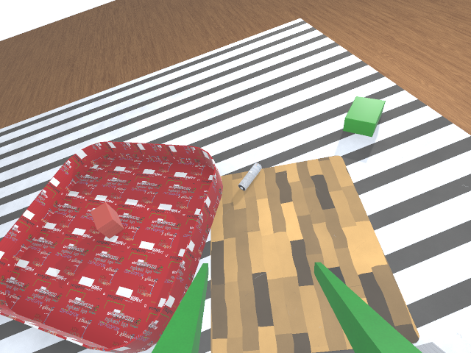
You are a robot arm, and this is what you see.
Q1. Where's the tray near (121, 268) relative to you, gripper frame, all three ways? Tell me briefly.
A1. 17.6cm left, 11.1cm down and 19.4cm forward, gripper frame.

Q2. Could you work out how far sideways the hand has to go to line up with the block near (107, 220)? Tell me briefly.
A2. Maybe 20.5cm left.

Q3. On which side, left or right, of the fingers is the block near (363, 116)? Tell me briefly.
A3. Right!

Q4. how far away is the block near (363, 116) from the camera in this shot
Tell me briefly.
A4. 42.2cm, roughly.

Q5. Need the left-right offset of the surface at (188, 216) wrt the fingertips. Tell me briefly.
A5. Best guess: 8.5cm left.

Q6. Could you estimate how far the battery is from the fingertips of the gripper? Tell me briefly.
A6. Looks like 25.5cm.

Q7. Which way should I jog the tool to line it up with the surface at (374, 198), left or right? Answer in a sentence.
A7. I'd say right.

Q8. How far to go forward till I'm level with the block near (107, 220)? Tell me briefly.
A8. Roughly 22.2cm ahead of the tips.

